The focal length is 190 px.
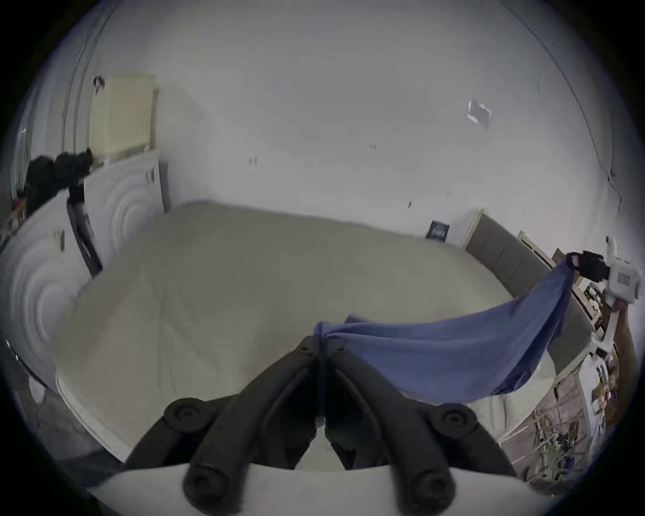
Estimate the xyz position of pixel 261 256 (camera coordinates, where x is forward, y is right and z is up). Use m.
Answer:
(0.679, -0.225, 0.010)

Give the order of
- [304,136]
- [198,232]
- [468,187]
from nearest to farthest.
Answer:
[198,232]
[304,136]
[468,187]

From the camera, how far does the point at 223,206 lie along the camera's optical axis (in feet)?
3.24

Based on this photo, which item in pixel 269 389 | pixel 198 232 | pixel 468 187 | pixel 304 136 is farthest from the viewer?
pixel 468 187

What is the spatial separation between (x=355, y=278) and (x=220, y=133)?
1.04 meters

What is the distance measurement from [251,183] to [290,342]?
3.015 feet

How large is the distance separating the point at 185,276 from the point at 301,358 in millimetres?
602

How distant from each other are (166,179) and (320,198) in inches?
41.34

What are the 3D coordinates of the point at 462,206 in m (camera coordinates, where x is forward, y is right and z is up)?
(1.105, 1.009, 0.382)

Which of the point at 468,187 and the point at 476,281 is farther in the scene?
the point at 468,187

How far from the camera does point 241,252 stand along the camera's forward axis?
2.203ft

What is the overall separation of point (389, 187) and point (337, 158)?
356mm

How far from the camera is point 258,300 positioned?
20.12 inches

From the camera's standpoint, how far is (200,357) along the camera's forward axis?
0.34 meters

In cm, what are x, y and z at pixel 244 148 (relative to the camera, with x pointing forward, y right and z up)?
(88.2, -43.3, 60.7)

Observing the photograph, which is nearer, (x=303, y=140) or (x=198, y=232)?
(x=198, y=232)

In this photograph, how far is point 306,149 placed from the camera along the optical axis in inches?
35.92

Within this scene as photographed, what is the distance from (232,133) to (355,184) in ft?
2.48

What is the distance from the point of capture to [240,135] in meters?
0.83

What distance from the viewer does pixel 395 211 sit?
1.13 metres

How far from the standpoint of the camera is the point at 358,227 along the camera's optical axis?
1.10 meters
